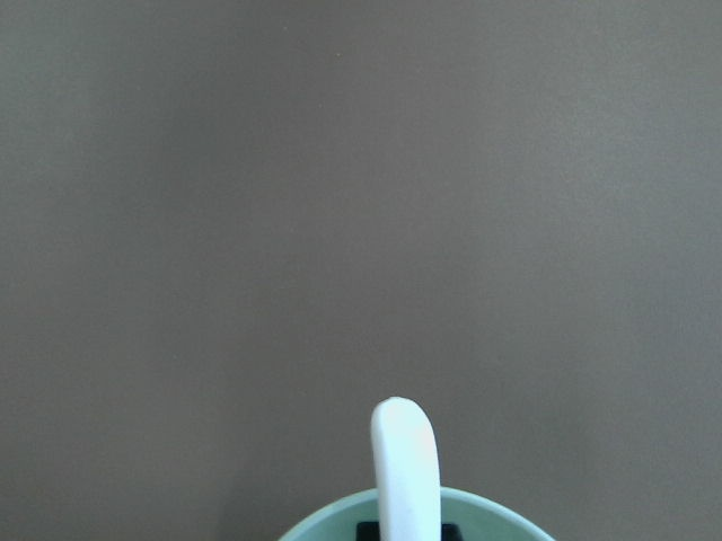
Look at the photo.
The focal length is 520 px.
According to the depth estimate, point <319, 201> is 11 inches from the camera.
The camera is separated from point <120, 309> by 10 inches.
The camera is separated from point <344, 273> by 10 inches.
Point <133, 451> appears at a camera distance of 10 inches.
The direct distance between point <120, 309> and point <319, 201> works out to 5 inches.
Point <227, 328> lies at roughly 10 inches from the camera.
